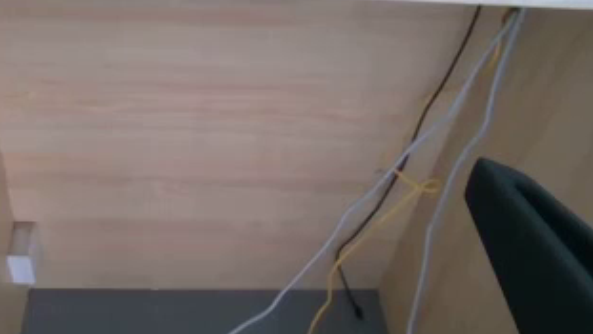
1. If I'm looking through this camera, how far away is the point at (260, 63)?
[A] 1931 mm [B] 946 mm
B
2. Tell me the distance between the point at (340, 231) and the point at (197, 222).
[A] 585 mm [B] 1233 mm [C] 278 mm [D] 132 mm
C
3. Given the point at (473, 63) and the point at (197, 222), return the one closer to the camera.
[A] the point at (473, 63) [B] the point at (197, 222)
A
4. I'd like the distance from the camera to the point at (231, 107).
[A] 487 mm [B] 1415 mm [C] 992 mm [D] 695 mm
C
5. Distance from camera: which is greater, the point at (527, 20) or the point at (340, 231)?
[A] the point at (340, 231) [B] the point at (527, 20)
A
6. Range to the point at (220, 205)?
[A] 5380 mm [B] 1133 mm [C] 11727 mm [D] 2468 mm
B
